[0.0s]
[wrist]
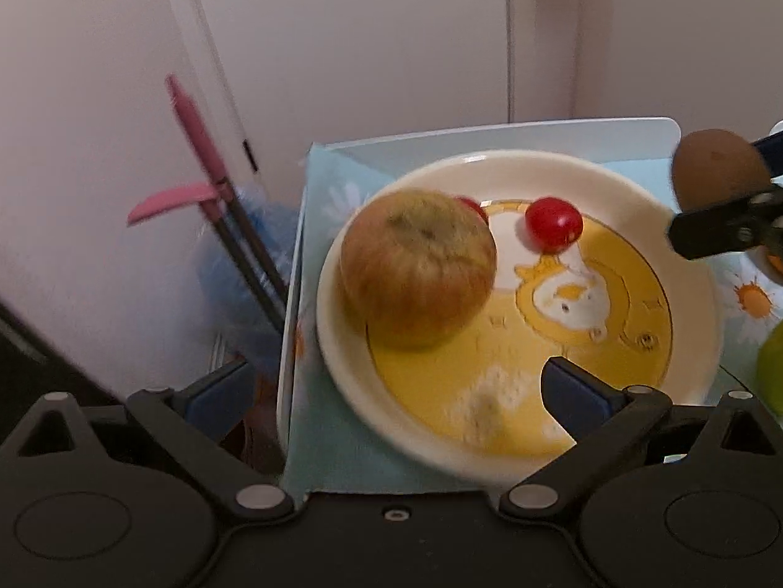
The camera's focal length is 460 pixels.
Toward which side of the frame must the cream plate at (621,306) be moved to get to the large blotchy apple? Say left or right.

left

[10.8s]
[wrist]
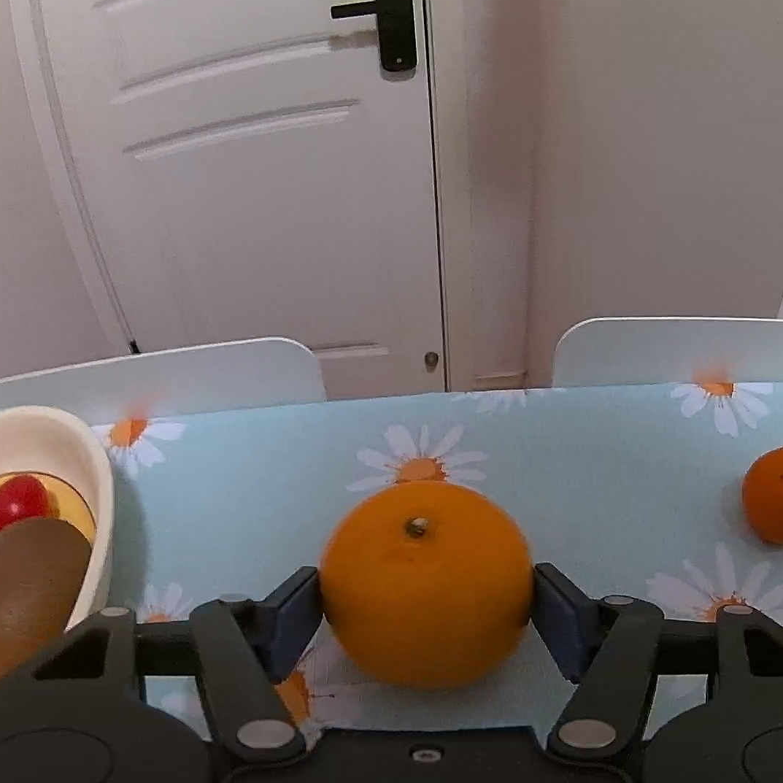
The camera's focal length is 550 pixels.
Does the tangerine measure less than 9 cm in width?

yes

